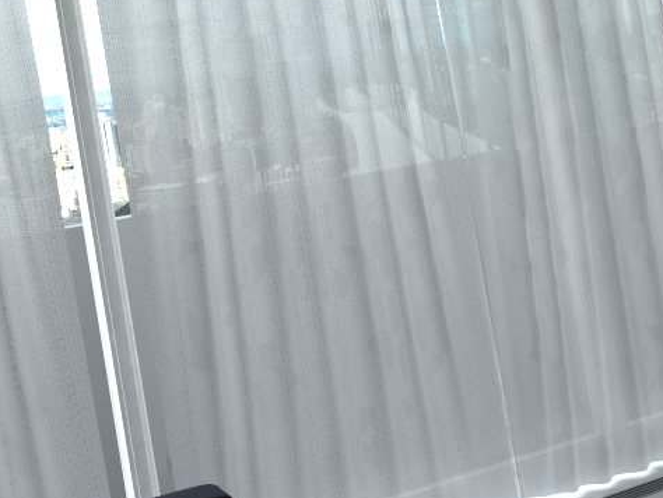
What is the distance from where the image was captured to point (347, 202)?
12.7 ft

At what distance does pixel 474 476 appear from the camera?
4084 millimetres

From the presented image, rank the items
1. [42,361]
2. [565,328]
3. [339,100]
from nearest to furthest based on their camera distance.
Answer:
[42,361], [339,100], [565,328]

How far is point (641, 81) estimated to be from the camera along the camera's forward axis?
4350 millimetres

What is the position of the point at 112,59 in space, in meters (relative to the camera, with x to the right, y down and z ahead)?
(-0.64, -0.55, 3.64)

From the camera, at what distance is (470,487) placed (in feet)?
13.4

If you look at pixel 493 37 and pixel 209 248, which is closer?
pixel 209 248

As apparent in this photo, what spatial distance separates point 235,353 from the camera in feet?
12.4

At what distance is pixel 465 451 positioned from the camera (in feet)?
13.3

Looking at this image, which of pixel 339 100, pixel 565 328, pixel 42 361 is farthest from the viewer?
pixel 565 328

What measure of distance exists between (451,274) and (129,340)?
1.04 m

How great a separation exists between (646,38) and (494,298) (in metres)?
1.14

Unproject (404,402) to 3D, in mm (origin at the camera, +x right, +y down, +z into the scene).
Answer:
(238, 487, 4023)

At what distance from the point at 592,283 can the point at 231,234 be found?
1.29m

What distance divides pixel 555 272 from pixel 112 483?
5.22 feet

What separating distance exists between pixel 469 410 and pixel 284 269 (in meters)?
0.79

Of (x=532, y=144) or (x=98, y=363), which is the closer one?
(x=98, y=363)

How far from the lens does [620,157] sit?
170 inches

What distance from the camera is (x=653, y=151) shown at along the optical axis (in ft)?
14.3

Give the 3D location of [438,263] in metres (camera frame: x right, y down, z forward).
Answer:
(0.35, 0.05, 4.07)

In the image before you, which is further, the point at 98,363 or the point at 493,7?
the point at 493,7

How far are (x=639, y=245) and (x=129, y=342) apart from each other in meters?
1.79

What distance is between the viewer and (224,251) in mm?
3770
